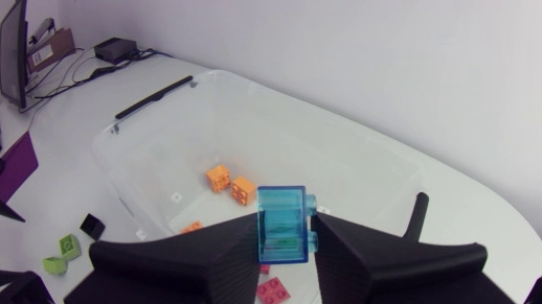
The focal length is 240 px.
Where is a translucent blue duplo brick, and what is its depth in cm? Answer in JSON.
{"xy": [283, 218], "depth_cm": 9.6}
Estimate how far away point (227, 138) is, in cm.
32.4
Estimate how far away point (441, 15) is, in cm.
32.3
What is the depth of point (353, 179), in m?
0.258
